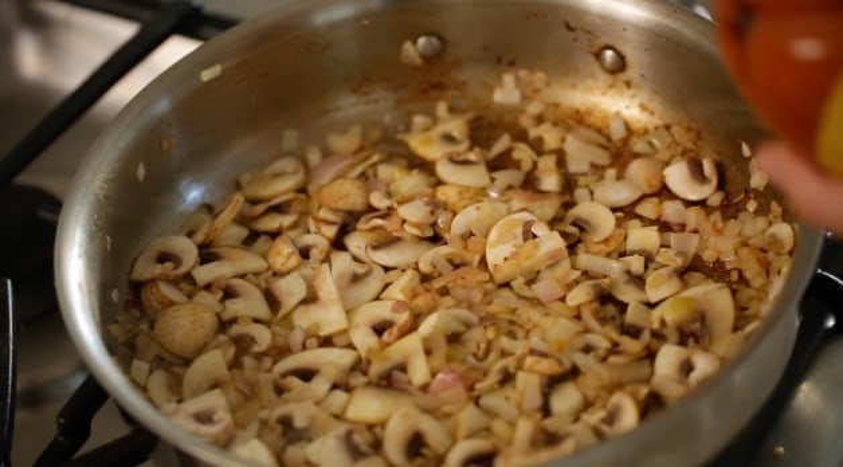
How far from the camera would you say the mushroom slice with browned edge at x=314, y=362 is, in centimeters? Round it. Digits only. 63
How far from the camera would you say pixel x=694, y=287 is, in centimeters? Round it. Digits only. 63
How far from the camera would you say pixel x=553, y=301 is, in centimeters? Round it. Digits only. 64
How far from the camera would you say pixel x=653, y=365 is, in centimeters? Round it. Digits only. 61
